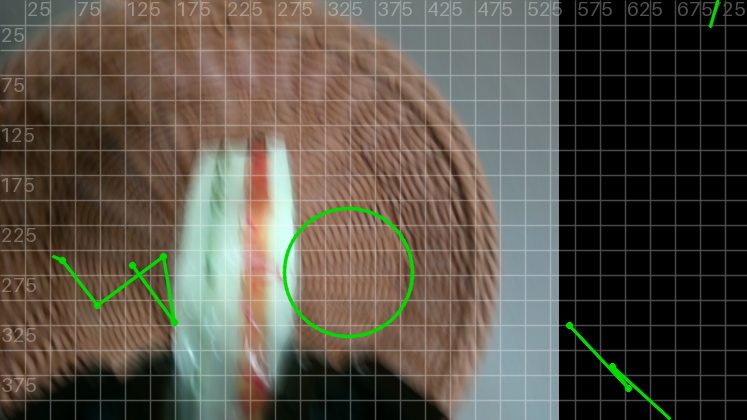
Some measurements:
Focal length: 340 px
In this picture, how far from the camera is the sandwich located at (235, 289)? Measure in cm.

From the viewpoint of this photo, the sandwich located at (235, 289) is 12.1 cm away.

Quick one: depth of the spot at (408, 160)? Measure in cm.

The spot at (408, 160) is at a depth of 19.2 cm.

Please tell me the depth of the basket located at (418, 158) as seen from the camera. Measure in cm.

The picture puts the basket located at (418, 158) at a depth of 18.7 cm.

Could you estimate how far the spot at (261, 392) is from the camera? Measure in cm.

The spot at (261, 392) lies at roughly 11.1 cm from the camera.

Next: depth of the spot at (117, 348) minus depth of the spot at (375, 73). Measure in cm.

The spot at (117, 348) is more remote from the camera than the spot at (375, 73) by 4.5 cm.

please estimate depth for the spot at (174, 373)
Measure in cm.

In camera coordinates, the spot at (174, 373) has a depth of 11.0 cm.

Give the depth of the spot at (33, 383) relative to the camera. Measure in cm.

From where the picture was taken, the spot at (33, 383) is about 19.4 cm away.

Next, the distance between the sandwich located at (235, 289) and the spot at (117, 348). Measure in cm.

Going straight from the sandwich located at (235, 289) to the spot at (117, 348) covers 14.1 cm.

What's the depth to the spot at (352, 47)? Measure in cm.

The estimated depth of the spot at (352, 47) from the camera is 16.2 cm.

